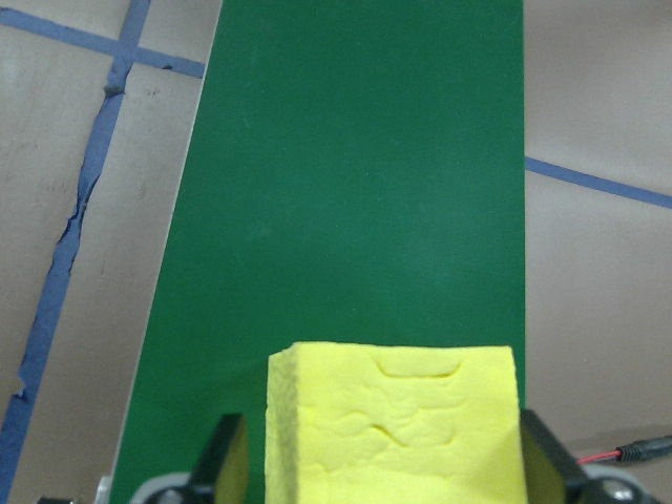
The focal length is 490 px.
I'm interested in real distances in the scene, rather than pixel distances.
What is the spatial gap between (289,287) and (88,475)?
127mm

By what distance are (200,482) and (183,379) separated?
0.197 ft

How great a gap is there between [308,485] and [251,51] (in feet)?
0.563

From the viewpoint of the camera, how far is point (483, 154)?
224mm

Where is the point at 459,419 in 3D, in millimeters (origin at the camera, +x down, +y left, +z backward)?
(45, -32, -131)

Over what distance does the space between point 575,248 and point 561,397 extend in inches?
3.83

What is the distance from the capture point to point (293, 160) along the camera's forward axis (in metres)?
0.200

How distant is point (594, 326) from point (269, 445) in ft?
0.774

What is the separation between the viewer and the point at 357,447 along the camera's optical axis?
12.4 centimetres

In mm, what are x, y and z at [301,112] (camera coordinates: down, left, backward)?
(-59, 16, -207)

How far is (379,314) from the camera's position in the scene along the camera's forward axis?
7.59 inches

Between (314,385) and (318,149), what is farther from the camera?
(318,149)

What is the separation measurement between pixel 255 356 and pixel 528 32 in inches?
12.64

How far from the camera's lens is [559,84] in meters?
0.354

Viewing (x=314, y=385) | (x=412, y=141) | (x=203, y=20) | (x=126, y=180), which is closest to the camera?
(x=314, y=385)

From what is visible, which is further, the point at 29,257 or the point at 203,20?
the point at 203,20

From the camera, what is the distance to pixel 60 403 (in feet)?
0.711

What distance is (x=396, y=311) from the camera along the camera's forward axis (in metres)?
0.195

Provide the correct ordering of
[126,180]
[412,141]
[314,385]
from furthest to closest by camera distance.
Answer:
1. [126,180]
2. [412,141]
3. [314,385]

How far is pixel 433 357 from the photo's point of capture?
0.135m

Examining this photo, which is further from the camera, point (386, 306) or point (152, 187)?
point (152, 187)

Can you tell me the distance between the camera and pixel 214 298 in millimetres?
178

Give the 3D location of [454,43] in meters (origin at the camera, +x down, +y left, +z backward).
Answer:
(-0.102, -0.056, -0.238)
